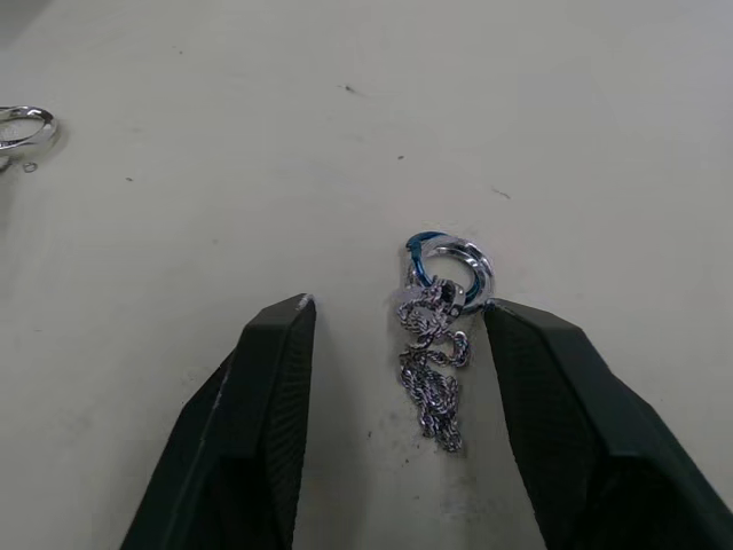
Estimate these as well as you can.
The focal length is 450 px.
Find the depth of the spot at pixel [253, 295].
[1] 5.7 centimeters [2] 10.4 centimeters
[2]

Distance of the spot at pixel [258, 405] from the lens?
[1] 1.5 centimeters [2] 6.3 centimeters [3] 2.4 centimeters [4] 3.9 centimeters
[2]

Check whether the distance from the camera to the spot at pixel [252, 297] is below 7 centimeters.
[1] Yes [2] No
[2]

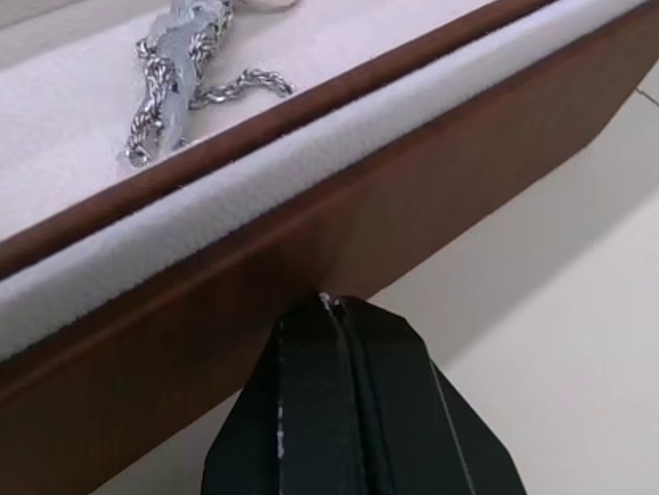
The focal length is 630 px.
Find the depth of the spot at pixel [308, 401].
[1] 6.7 centimeters [2] 4.1 centimeters [3] 2.5 centimeters
[1]

Distance of the spot at pixel [643, 200] from the lens?
[1] 29.8 centimeters [2] 4.1 centimeters [3] 15.4 centimeters [4] 8.0 centimeters
[3]

Check whether the distance from the camera to the spot at pixel [56, 79] is below 20 centimeters.
[1] No [2] Yes
[2]

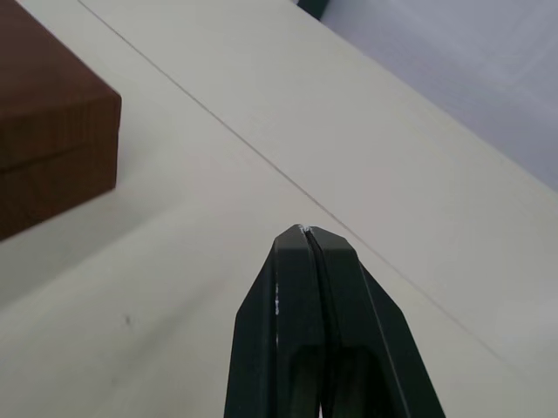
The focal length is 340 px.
Find the depth of the spot at pixel [318, 229].
[1] 8.6 centimeters [2] 1.4 centimeters [3] 4.7 centimeters [4] 2.6 centimeters
[1]

Distance of the spot at pixel [468, 50] from the lens?
[1] 117.8 centimeters [2] 56.0 centimeters [3] 81.2 centimeters [4] 170.8 centimeters
[2]

Check whether the distance from the camera to the spot at pixel [247, 134] is below 10 centimeters.
[1] Yes [2] No
[2]

